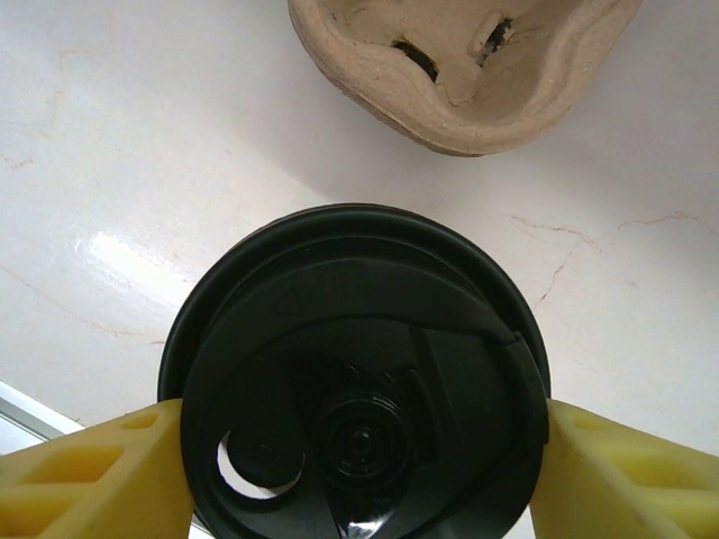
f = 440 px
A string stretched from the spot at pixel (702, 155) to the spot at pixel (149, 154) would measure 0.266m.
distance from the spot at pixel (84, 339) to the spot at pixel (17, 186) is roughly 0.082m
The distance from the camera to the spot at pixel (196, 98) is 0.206m.
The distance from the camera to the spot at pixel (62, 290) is 0.222m.
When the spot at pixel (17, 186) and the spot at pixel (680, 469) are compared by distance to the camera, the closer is the spot at pixel (680, 469).
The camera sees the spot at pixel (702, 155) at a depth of 0.211m.
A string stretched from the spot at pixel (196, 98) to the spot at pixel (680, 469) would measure 0.218m.
